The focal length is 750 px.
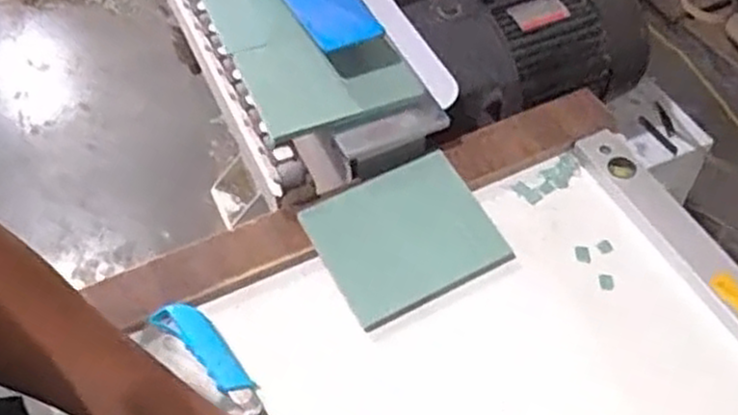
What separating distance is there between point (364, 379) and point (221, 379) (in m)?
0.144

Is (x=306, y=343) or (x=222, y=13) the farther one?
(x=222, y=13)

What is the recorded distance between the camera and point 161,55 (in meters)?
2.290

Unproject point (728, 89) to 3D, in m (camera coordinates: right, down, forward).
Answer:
(1.086, -0.357, 2.217)

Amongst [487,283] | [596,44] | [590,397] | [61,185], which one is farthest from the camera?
[61,185]

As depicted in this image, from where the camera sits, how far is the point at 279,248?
832 mm

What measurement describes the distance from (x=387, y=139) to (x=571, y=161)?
0.228 m

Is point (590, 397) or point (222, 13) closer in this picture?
point (590, 397)

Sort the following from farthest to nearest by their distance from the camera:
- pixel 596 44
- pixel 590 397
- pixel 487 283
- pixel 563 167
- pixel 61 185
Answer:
pixel 61 185, pixel 596 44, pixel 563 167, pixel 487 283, pixel 590 397

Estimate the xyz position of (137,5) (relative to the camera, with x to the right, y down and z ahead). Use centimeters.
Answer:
(-72.2, -63.2, 241.6)

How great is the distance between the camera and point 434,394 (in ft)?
2.507

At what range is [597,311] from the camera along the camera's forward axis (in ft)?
2.589

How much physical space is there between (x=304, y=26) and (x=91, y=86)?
1.549 m

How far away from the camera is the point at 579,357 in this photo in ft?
2.491

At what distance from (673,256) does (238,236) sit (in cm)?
49.0

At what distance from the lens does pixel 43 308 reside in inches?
20.58

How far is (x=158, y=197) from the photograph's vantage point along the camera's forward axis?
2.068 m

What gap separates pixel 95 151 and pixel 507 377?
1.722m

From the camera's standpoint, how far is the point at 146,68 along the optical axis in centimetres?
227.5

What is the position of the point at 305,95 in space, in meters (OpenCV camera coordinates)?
(-0.074, -0.133, 0.904)

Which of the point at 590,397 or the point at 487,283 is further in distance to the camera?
the point at 487,283

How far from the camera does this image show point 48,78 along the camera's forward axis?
7.658 feet

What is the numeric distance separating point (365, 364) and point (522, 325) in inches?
6.79
